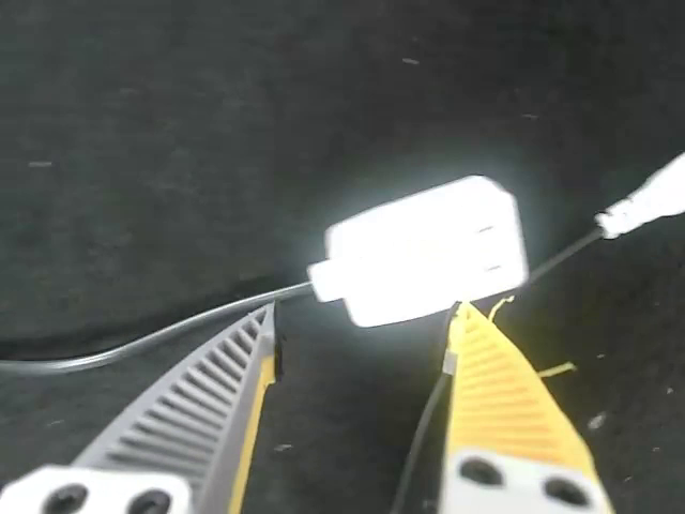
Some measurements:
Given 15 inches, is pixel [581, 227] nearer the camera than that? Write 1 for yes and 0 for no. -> 1
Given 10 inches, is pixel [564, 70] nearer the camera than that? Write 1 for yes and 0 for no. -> 1
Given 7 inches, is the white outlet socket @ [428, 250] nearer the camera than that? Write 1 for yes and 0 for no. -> 1
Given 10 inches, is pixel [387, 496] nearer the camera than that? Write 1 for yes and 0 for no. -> 1
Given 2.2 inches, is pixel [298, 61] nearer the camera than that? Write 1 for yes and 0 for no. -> 0
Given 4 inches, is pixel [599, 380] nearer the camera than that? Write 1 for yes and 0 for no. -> 0
